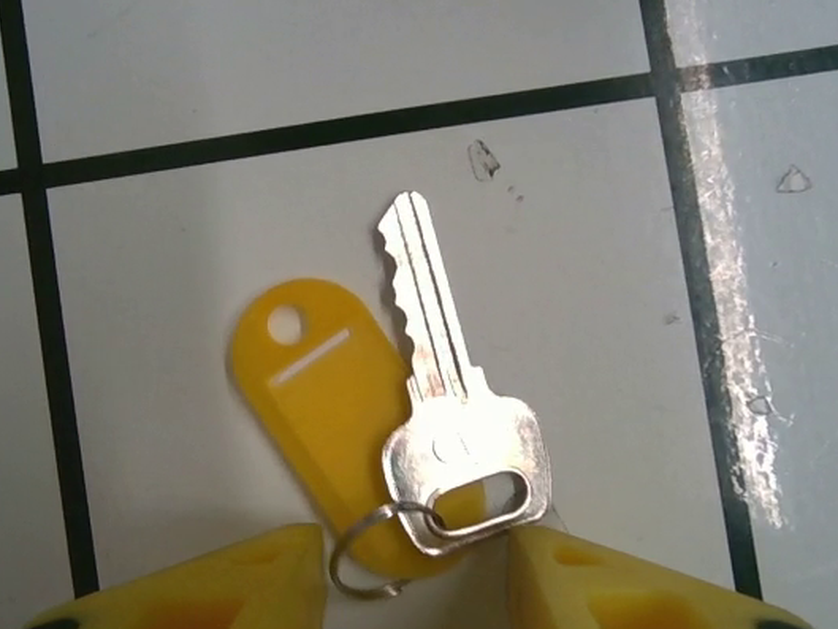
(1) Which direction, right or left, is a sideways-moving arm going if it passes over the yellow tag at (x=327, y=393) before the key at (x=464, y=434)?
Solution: right
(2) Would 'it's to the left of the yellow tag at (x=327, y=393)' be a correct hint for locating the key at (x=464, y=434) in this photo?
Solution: no
